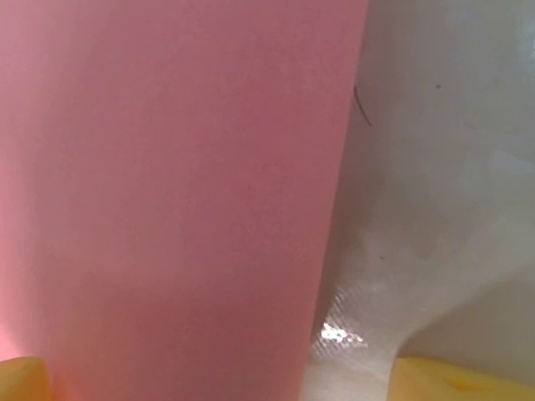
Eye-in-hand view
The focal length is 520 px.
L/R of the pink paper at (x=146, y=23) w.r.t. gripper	Left.
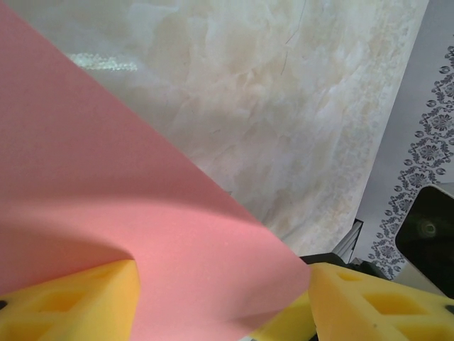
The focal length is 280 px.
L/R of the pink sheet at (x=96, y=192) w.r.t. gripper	Left.
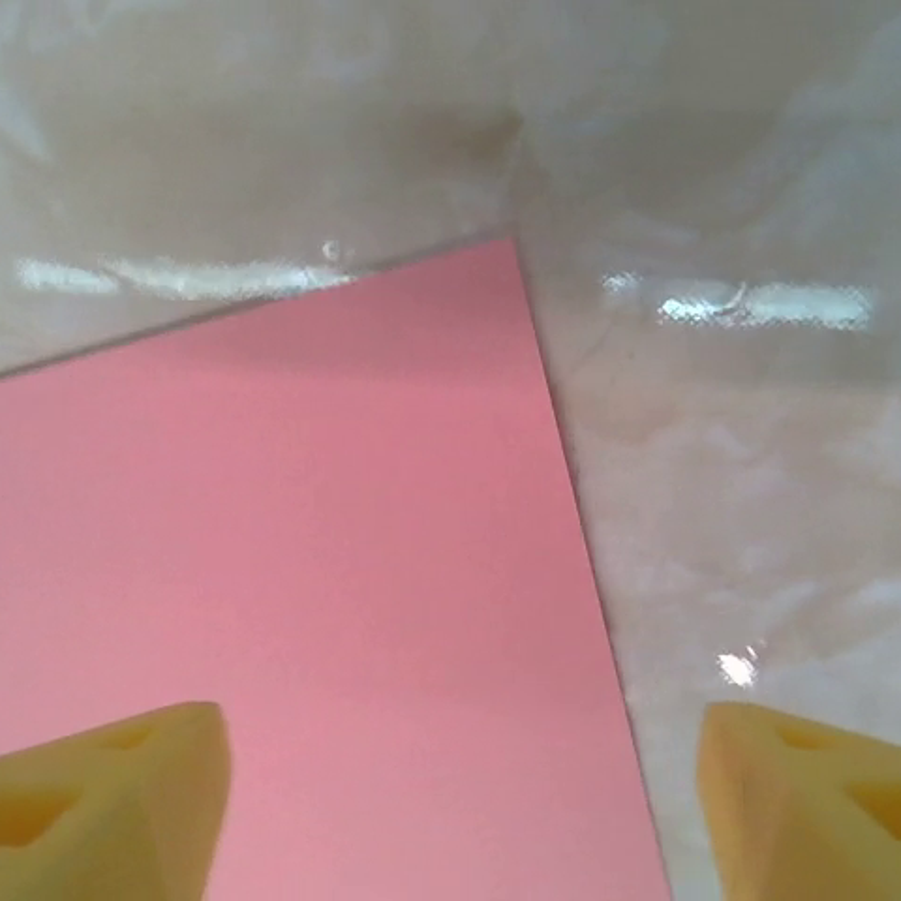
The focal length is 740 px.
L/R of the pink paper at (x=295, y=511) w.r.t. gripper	Left.
